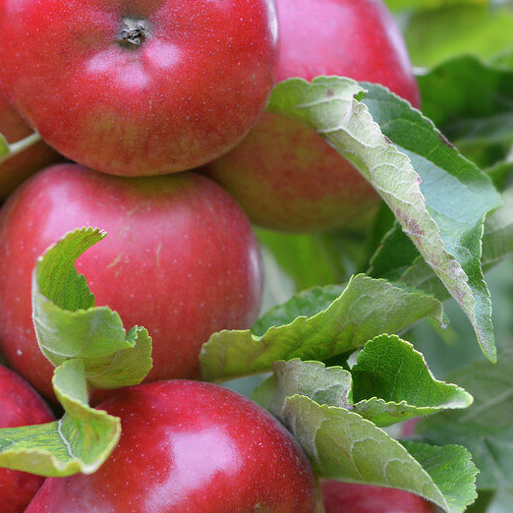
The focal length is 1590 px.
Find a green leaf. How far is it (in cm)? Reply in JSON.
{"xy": [408, 180], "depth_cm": 35.0}
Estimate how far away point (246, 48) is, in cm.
35.8
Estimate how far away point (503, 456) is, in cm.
40.1
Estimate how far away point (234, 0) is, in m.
0.357
